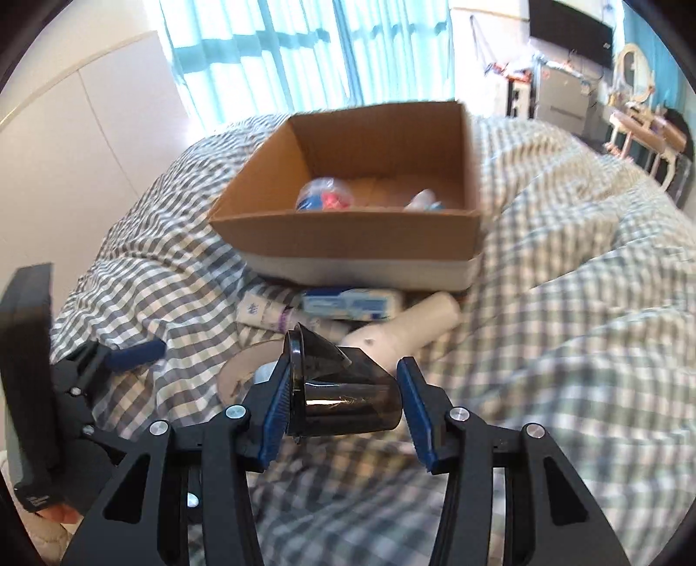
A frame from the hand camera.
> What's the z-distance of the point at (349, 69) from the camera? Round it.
1.67 m
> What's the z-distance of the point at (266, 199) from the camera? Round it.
0.28 m
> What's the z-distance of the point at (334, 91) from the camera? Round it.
1.66 m
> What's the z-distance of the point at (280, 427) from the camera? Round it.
0.08 m
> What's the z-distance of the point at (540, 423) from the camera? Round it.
0.11 m
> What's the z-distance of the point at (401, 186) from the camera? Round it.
0.32 m
